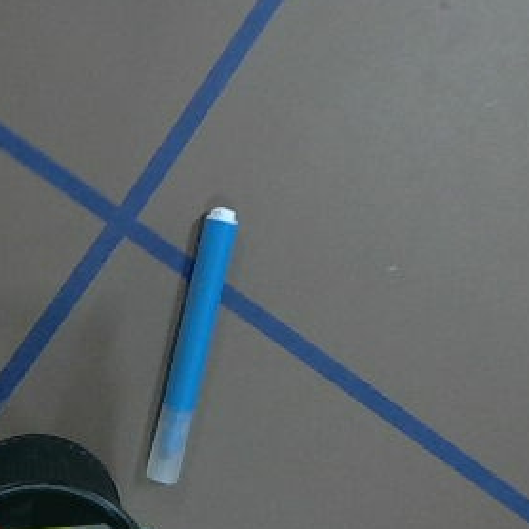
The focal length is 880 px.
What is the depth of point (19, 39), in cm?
41.5
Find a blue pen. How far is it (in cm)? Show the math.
Pixel: (214, 250)
Endpoints: (160, 482), (223, 208)
Size in pixels = sqrt((223 - 160)^2 + (482 - 208)^2) = 281 px
Physical size: about 13.3 cm
Distance = focal length * physical size / size in pixels = 880 * 13.3 / 281 = 41.7 cm
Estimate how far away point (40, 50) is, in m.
0.417
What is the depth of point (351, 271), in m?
0.441
